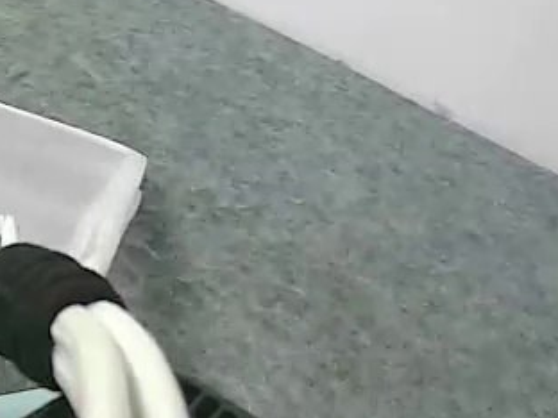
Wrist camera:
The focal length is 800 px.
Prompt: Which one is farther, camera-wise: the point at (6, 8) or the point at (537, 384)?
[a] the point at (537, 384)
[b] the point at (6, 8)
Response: [b] the point at (6, 8)

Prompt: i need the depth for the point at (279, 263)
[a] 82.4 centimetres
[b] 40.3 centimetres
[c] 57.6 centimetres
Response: [b] 40.3 centimetres

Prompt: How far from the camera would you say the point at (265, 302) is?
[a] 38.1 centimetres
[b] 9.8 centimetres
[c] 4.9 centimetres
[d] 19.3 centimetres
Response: [a] 38.1 centimetres

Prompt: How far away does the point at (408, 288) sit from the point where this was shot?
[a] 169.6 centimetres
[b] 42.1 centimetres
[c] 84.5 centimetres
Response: [b] 42.1 centimetres

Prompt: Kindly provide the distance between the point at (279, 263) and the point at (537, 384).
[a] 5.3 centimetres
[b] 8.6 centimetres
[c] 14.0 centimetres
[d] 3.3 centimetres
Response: [c] 14.0 centimetres

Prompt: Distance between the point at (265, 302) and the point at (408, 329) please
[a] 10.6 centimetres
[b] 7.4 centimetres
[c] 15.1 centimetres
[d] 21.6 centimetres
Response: [b] 7.4 centimetres

